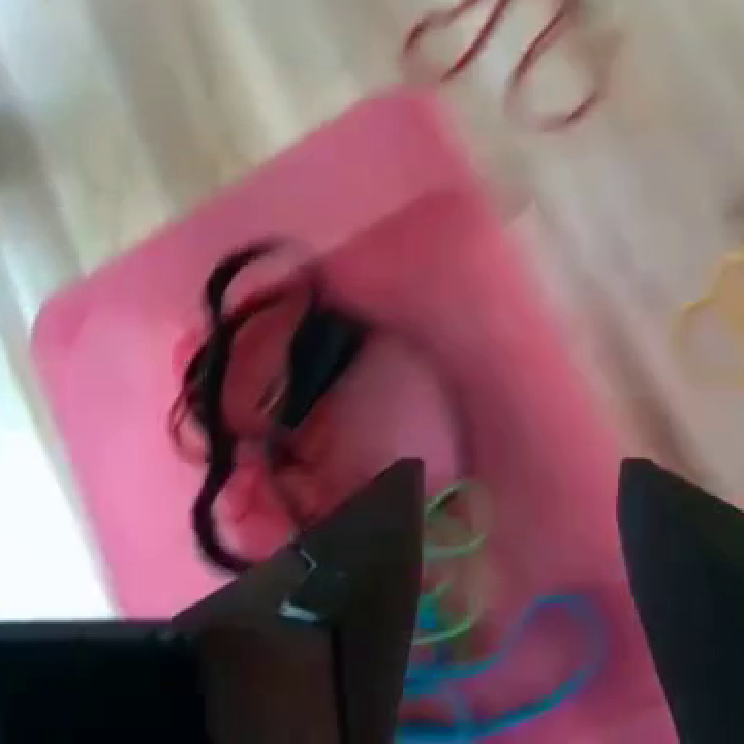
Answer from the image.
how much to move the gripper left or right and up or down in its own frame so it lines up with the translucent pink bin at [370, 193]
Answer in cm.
5.5 cm to the left, 3.2 cm up
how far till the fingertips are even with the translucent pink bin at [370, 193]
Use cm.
20.3 cm
